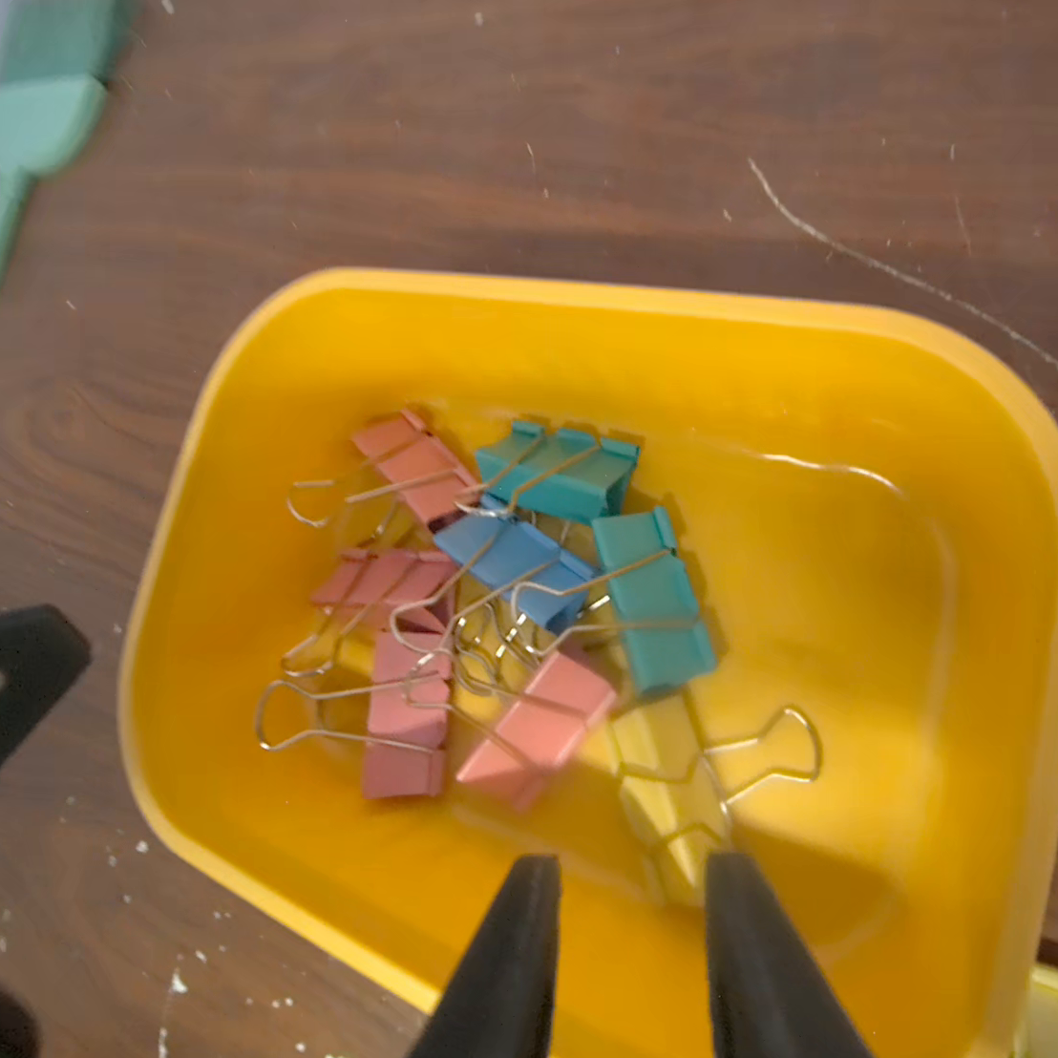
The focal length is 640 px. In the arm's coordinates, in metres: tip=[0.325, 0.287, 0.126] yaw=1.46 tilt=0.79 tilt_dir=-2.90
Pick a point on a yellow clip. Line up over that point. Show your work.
Yellow clip: at (668, 794)
Going straight down, the gripper lands at: (718, 806)
Offset right in the image ≈ -0.015 m
Offset up in the image ≈ 0.002 m
Image right, in the arm's axes = (cos(yaw), sin(yaw)) = (cos(1.46), sin(1.46)) = (0.111, 0.994)
Image up, in the arm's axes = (-sin(yaw), cos(yaw)) = (-0.994, 0.111)
Move = offset right * image right + offset up * image up = -0.015 * (0.111, 0.994) + 0.002 * (-0.994, 0.111) = (-0.004, -0.015) m
Target = tip + move = (0.325, 0.287) + (-0.004, -0.015) = (0.321, 0.272) m
Distance to move = sqrt((-0.004)^2 + (-0.015)^2) = 0.016 m
Already lined up (within 0.02 m)? 0.016 < 0.02, so yes
